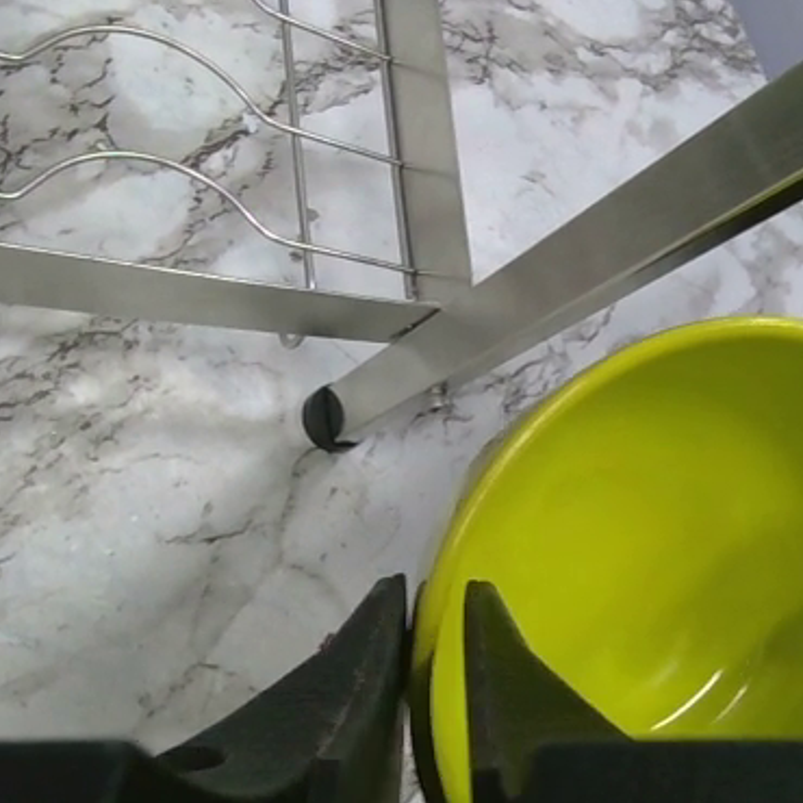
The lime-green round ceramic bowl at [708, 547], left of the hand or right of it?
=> Looks like right.
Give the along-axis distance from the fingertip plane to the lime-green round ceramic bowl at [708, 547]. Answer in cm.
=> 2.7 centimeters ahead.
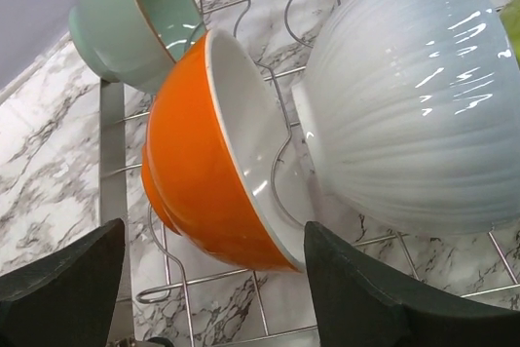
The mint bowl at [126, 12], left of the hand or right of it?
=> Looks like left.
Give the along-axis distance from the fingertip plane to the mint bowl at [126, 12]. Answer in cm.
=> 11.3 centimeters ahead.
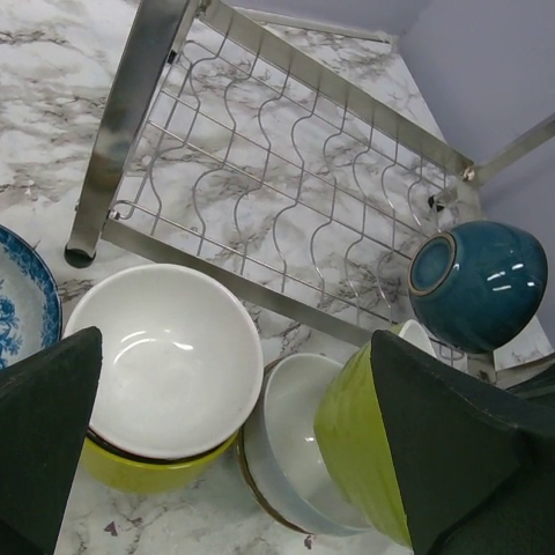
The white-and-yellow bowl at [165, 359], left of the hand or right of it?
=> Looks like left.
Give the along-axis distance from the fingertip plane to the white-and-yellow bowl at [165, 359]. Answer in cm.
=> 7.6 centimeters ahead.
